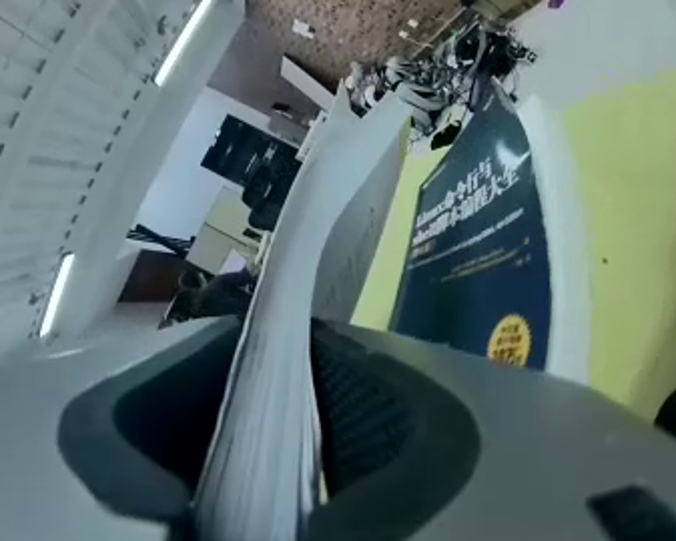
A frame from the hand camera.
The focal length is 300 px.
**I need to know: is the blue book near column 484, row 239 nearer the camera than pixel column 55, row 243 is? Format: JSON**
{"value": true}

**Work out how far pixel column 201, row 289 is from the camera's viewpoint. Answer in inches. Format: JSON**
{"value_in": 81.8}

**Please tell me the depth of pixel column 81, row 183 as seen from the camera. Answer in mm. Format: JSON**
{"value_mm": 2624}

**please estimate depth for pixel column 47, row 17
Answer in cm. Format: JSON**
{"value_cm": 95.2}

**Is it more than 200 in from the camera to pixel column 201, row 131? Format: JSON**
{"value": true}

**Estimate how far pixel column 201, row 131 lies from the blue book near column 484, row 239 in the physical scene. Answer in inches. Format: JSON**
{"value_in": 329.5}

